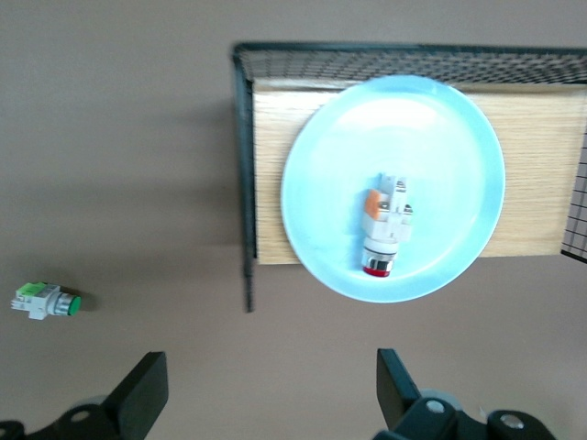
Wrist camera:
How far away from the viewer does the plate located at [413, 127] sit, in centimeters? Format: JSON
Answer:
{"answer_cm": 29}
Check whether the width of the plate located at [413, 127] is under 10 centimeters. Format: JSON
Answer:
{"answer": false}
